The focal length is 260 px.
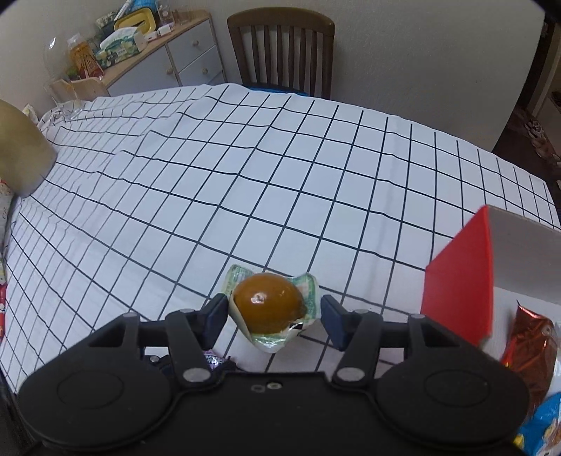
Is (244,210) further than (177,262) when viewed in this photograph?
Yes

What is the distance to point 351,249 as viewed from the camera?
237 millimetres

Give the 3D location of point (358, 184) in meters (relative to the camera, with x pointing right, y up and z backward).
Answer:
(0.091, 0.060, -0.272)

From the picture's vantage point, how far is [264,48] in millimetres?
825

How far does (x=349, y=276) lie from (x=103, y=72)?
0.89 metres

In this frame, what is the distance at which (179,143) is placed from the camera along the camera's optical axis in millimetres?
337

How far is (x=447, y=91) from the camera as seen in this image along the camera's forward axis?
2.343ft

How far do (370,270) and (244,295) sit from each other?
13.9 cm

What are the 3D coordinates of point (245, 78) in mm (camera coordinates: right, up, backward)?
(-129, 685, -961)

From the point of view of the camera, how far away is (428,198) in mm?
254

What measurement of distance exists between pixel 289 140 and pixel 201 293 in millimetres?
211

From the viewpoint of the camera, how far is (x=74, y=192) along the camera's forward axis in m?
0.32

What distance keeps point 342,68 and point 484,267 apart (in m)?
0.98

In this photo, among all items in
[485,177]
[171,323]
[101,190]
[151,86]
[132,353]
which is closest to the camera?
[132,353]

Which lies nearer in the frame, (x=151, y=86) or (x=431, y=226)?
(x=431, y=226)

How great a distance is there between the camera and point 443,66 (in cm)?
63.5

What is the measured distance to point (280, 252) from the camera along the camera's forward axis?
9.58 inches

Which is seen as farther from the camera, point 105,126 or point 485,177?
point 105,126

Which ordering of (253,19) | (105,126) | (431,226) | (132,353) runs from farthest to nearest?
(253,19)
(105,126)
(431,226)
(132,353)

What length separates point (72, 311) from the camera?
0.760ft

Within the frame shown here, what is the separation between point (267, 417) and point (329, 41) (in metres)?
0.90

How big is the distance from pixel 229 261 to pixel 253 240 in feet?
0.10

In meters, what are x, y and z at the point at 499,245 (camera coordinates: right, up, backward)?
(0.173, -0.004, -0.146)
